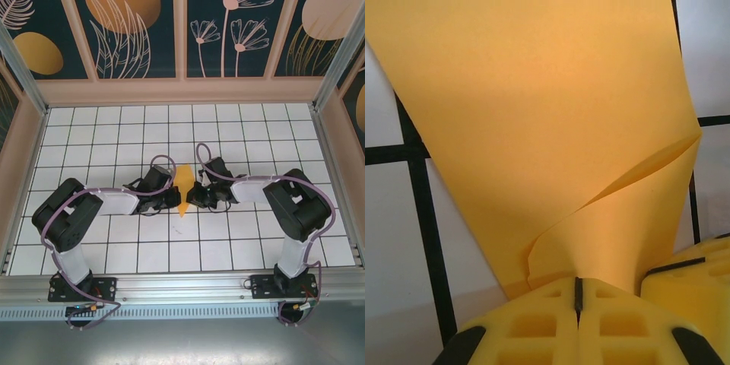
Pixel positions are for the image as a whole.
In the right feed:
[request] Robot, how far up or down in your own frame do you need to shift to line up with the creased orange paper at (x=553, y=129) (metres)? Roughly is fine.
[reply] 0.05 m up.
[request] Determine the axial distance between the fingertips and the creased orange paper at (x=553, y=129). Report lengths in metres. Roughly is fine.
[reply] ~0.02 m.
